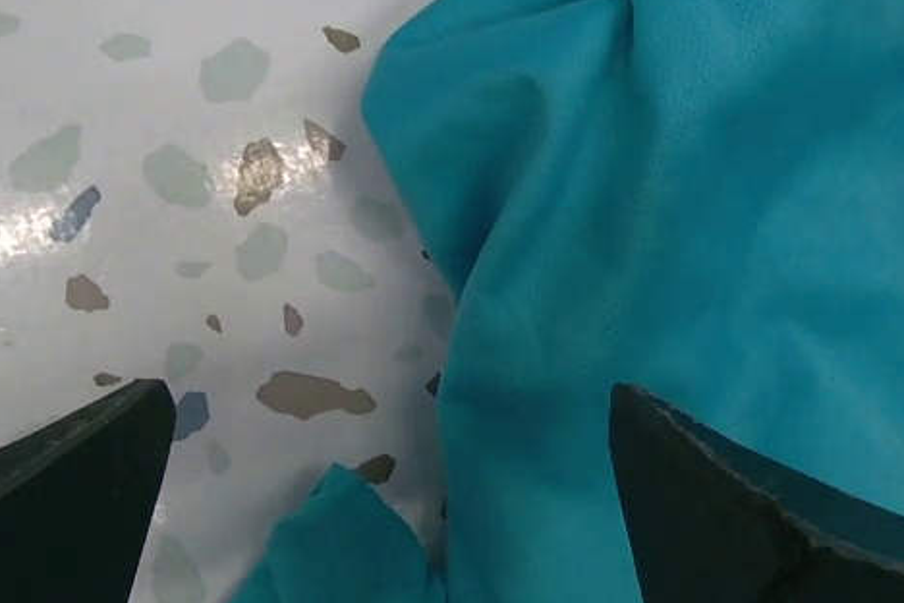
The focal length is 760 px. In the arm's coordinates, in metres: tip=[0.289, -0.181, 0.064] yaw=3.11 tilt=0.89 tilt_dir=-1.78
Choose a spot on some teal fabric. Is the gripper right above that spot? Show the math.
Teal fabric: pixel (707, 143)
Where the gripper would land: (350, 372)
Offset right in the image ≈ 0.074 m
Offset up in the image ≈ 0.055 m
Image right, in the arm's axes = (cos(yaw), sin(yaw)) = (cos(3.11), sin(3.11)) = (-1.000, 0.032)
Image up, in the arm's axes = (-sin(yaw), cos(yaw)) = (-0.032, -1.000)
Move = offset right × image right + offset up × image up = 0.074 × (-1.000, 0.032) + 0.055 × (-0.032, -1.000) = (-0.076, -0.053) m
Goal = tip + move = (0.289, -0.181) + (-0.076, -0.053) = (0.213, -0.234) m
Length of the move = √((-0.076)² + (-0.053)²) = 0.093 m
Lined up (within 0.02 m)? 0.093 ≥ 0.02, so no
